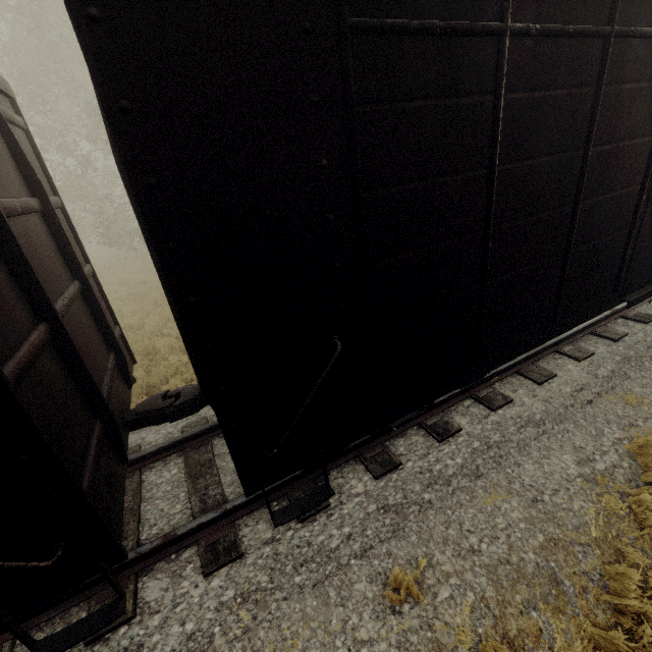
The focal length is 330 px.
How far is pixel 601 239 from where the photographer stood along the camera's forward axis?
391cm

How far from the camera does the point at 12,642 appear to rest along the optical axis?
297cm

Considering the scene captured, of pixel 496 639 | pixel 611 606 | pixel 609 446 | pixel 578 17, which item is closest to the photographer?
pixel 578 17

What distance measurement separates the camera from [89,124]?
16125 mm

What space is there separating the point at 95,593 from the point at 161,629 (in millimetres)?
835

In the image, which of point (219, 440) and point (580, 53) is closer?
point (580, 53)

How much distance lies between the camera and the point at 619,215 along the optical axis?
3.91 meters

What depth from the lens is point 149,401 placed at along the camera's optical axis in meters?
3.82

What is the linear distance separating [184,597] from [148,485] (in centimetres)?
169

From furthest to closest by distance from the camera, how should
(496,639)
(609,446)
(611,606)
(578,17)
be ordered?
(609,446), (611,606), (496,639), (578,17)

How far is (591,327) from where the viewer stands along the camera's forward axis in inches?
245

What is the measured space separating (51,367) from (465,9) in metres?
3.79

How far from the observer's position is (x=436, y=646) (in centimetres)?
275

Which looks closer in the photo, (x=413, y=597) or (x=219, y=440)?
(x=413, y=597)

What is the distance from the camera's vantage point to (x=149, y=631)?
2947 millimetres

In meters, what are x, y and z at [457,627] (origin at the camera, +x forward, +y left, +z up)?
(2.85, -1.15, -2.63)

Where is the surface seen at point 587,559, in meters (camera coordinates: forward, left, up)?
(3.25, -2.60, -2.33)

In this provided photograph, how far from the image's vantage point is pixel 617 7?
271 centimetres

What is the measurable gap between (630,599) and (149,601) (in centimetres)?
448

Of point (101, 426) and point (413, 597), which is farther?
point (413, 597)

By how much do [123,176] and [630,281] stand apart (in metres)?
6.17

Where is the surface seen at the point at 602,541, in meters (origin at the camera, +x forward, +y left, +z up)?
(3.36, -2.85, -2.22)

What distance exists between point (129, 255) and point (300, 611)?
25.2 metres
